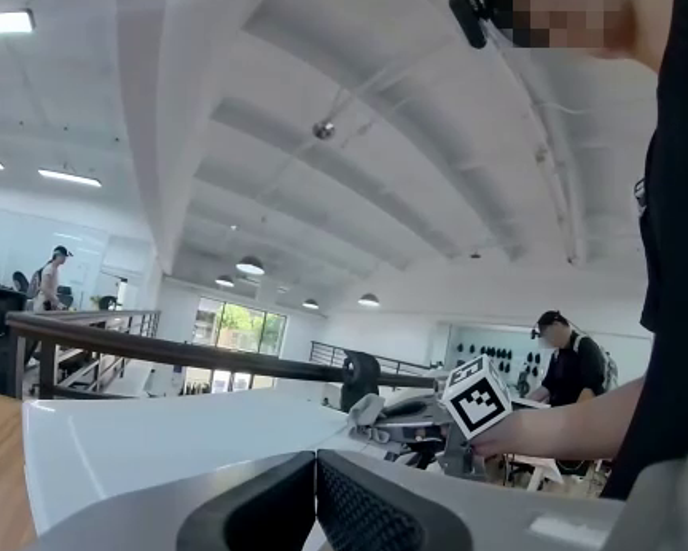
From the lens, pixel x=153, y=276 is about 176.4 in away.
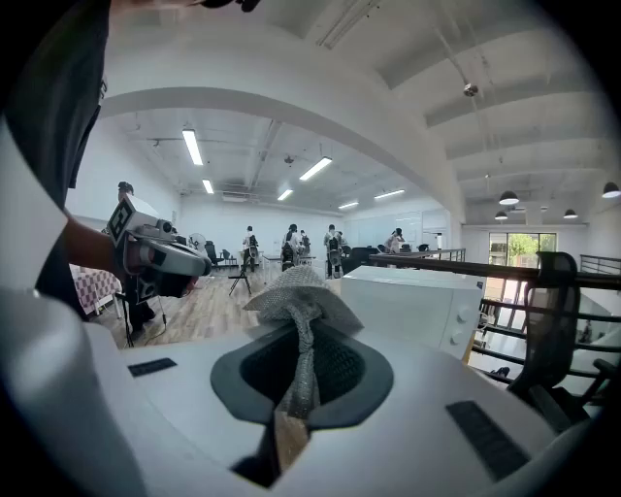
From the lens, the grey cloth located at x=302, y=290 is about 3.9 in away.
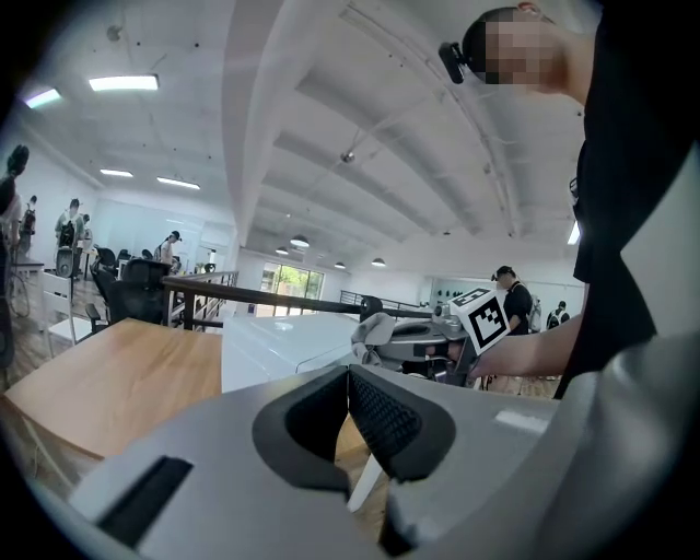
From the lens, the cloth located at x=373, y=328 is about 8.8 in away.
